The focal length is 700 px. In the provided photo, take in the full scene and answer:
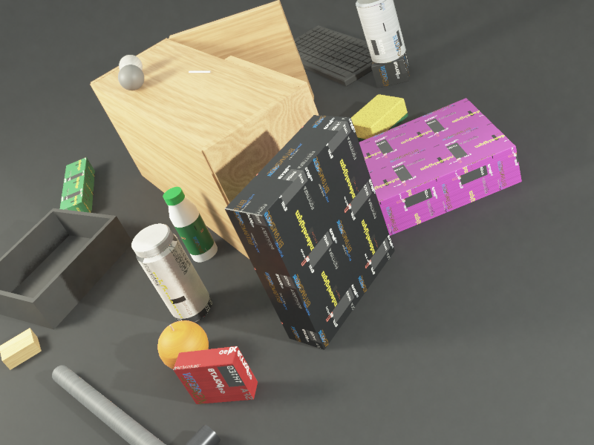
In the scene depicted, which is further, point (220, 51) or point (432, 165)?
point (220, 51)

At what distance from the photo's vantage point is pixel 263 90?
1004 mm

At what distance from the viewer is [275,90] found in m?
0.99

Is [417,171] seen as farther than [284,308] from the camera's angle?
Yes

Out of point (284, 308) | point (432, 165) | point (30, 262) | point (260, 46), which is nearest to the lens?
point (284, 308)

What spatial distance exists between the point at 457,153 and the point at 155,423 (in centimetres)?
54.7

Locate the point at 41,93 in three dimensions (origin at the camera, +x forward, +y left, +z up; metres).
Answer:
(1.966, 0.720, 0.366)

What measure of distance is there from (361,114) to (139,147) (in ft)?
1.31

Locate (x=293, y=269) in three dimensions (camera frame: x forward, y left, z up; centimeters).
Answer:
(79.7, 0.4, -5.4)

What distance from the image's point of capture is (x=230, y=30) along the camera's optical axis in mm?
1303

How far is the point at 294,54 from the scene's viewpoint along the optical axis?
133.0 centimetres

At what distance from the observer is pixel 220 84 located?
1073 millimetres

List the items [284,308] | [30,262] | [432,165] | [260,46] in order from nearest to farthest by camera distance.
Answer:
[284,308] → [432,165] → [30,262] → [260,46]

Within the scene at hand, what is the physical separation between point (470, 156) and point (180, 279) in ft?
1.43

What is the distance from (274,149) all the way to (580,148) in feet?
1.45

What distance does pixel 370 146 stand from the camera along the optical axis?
1074mm

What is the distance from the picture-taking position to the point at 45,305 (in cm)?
107.2

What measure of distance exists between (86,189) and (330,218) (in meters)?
0.70

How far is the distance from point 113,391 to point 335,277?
1.123 ft

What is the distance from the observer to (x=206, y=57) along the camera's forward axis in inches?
46.37

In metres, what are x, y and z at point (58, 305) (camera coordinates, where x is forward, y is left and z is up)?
(1.091, 0.374, -0.130)

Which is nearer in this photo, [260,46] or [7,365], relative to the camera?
[7,365]

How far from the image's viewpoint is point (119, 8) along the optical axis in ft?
7.78
